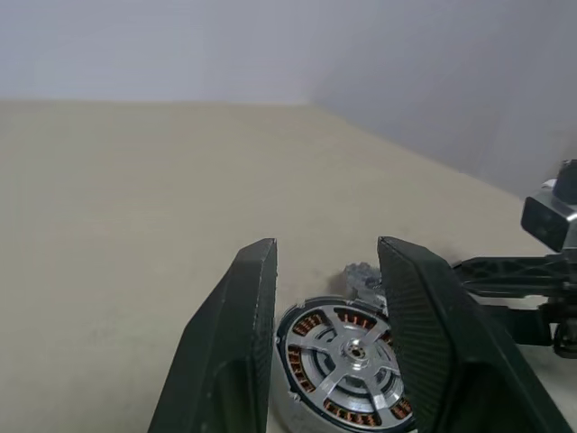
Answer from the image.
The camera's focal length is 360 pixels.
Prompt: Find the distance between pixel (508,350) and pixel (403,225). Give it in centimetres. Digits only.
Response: 33.6

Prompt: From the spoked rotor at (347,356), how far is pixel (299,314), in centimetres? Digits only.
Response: 3.4

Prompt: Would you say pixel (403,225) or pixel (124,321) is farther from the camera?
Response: pixel (403,225)

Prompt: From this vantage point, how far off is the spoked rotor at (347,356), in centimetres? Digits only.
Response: 18.2

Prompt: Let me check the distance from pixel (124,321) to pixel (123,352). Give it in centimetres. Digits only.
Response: 2.2

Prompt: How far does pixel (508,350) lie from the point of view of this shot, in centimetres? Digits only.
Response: 6.1

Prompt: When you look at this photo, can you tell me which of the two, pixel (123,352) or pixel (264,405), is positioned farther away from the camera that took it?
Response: pixel (123,352)

